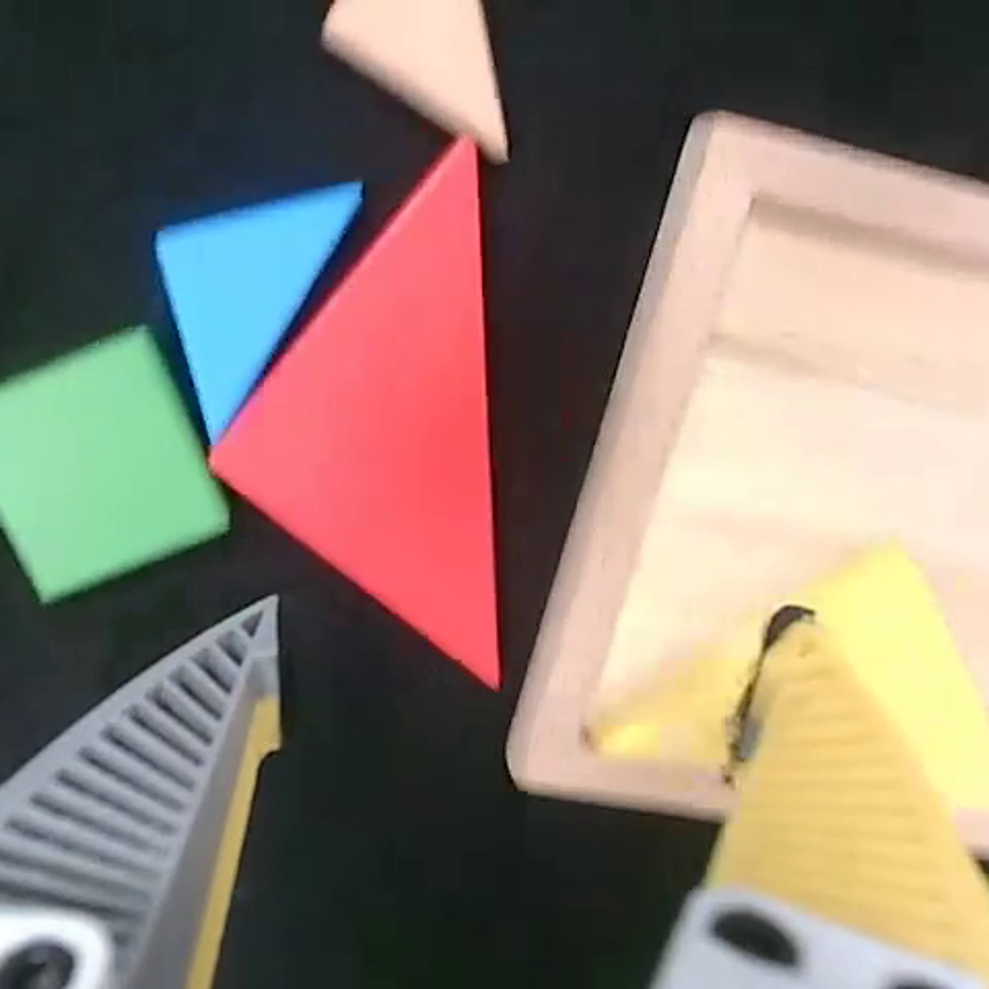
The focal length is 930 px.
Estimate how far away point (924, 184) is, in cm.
15.7
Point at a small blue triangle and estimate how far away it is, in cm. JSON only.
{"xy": [250, 268], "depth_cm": 14.9}
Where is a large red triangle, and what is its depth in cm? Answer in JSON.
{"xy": [394, 435], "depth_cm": 16.0}
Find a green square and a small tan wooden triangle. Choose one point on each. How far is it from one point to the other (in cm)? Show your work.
Green square: at (89, 464), depth ≈ 15.6 cm
Small tan wooden triangle: at (415, 52), depth ≈ 14.5 cm
Gap in the image plane ≈ 8.3 cm
Depth gap = 15.6 - 14.5 = 1.1 cm
Straight-line distance = sqrt(gap in the image plane^2 + depth gap^2) = sqrt(8.3^2 + 1.1^2) = 8.4 cm
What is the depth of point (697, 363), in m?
0.160
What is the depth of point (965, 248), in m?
0.160
